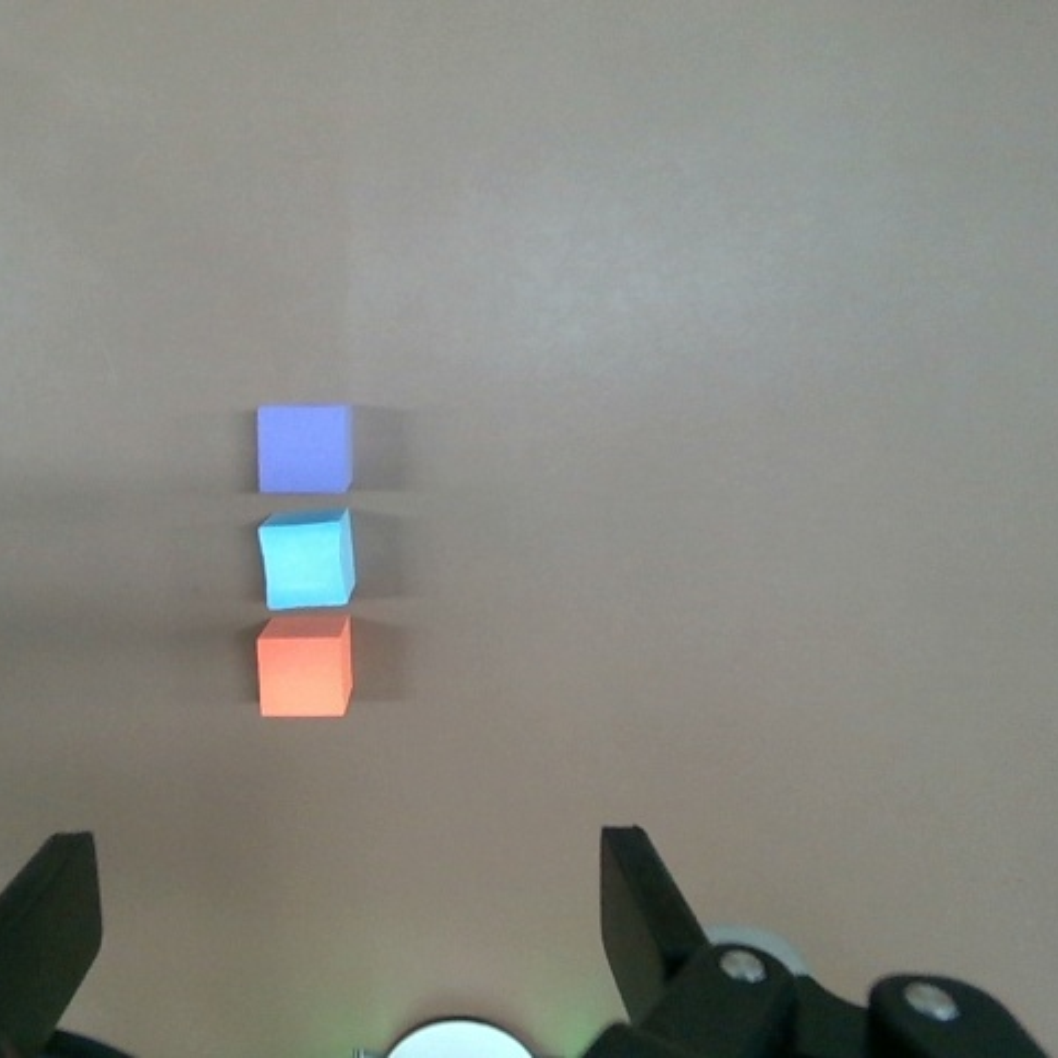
To keep the orange block seen at (305, 649) in the shot while discarding one half, left or right, which half goes? Answer: right
Turn this picture through a half turn: is the orange block seen at (305, 649) then on the right or left of it? Answer: right
